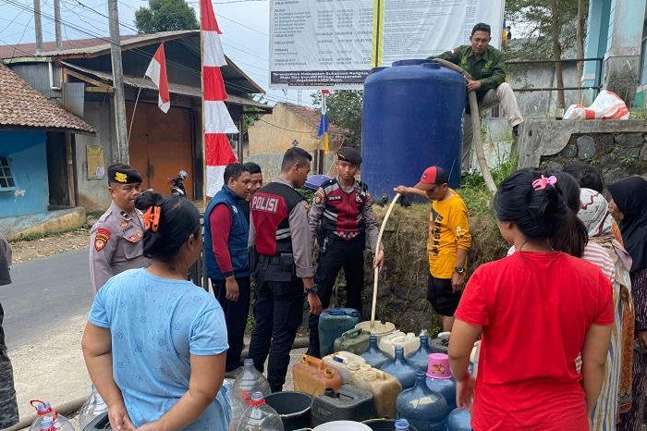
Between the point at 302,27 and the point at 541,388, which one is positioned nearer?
the point at 541,388

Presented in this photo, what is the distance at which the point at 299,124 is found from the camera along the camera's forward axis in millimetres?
27017

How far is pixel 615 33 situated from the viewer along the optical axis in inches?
233

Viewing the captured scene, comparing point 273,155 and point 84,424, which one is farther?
point 273,155

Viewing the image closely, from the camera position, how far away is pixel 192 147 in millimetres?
18495

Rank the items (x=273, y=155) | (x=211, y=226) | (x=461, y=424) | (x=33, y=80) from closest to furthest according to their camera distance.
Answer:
(x=461, y=424) → (x=211, y=226) → (x=33, y=80) → (x=273, y=155)

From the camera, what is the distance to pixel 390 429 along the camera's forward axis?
282cm

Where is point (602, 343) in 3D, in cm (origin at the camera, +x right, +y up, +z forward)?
(97, -45, 171)

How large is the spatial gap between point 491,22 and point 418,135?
455 centimetres

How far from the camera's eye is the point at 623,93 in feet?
19.7

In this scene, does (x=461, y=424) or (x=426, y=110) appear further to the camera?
(x=426, y=110)

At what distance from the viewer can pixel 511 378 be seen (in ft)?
5.55

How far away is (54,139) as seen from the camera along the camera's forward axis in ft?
45.3

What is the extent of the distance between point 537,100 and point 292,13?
8736 mm

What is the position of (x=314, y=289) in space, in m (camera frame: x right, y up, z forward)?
(-0.07, -0.58, 3.91)

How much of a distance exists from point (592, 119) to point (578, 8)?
1167cm

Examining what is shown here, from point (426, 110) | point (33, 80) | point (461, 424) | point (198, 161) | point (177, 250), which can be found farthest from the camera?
point (198, 161)

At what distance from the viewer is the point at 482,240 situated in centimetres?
452

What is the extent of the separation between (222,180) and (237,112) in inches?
544

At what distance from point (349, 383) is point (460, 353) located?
1.60 metres

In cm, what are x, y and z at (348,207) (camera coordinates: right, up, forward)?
(22, 7, 430)

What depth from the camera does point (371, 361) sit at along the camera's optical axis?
3.51 metres

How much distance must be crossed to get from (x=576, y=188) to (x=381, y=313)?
124 inches
